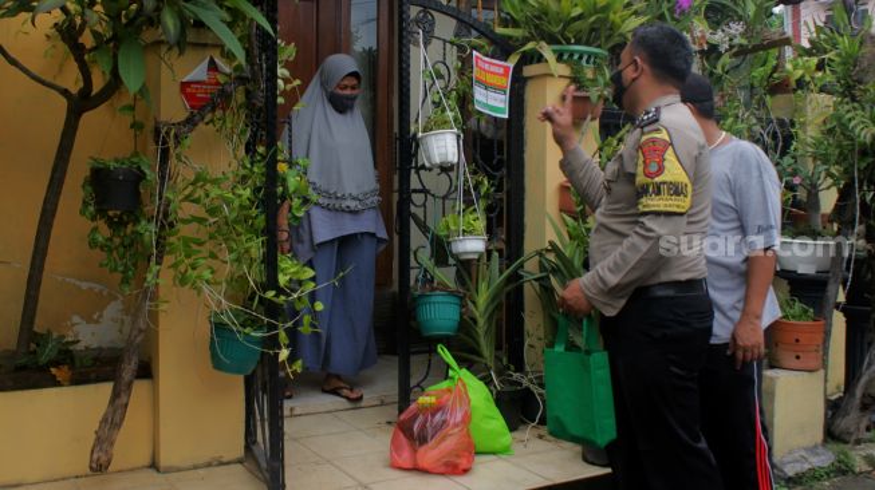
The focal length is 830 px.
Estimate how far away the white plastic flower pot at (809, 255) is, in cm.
505.9
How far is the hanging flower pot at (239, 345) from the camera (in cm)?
345.3
